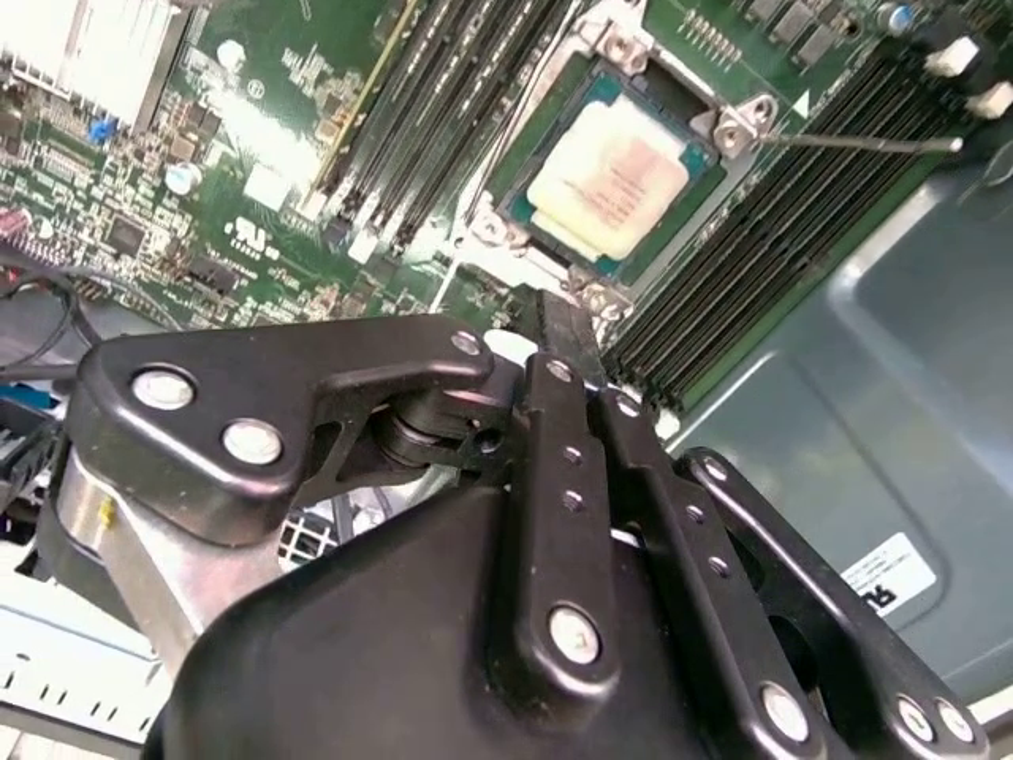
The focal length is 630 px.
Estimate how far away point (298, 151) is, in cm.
21.0
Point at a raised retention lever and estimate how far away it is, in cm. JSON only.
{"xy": [855, 143], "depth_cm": 16.3}
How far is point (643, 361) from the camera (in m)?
0.247
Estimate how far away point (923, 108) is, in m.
0.198
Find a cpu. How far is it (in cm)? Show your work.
Location: (618, 176)
Edges: (569, 233), (654, 121)
Apparent size = √((654 - 569)² + (233 - 121)²) = 141 px
Real size ≈ 4.4 cm
Distance = focal length × real size / apparent size = 630 × 4.4 / 141 = 19.7 cm
